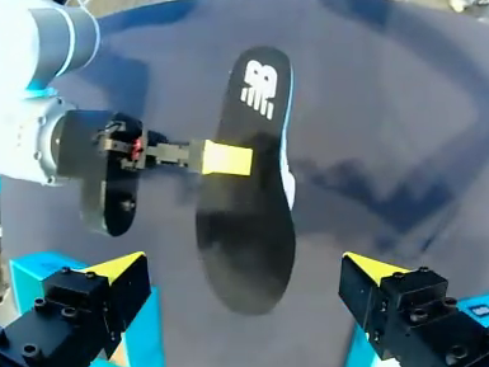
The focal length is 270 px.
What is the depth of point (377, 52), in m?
0.451
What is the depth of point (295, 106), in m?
0.472
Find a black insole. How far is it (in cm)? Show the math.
Pixel: (245, 235)
Endpoints: (202, 182), (281, 180)
Size in pixels = √((281 - 202)² + (182 - 180)²) = 79 px
Real size ≈ 6.7 cm
Distance from the camera = focal length × real size / size in pixels = 270 × 6.7 / 79 = 22.9 cm
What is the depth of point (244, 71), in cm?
24.8
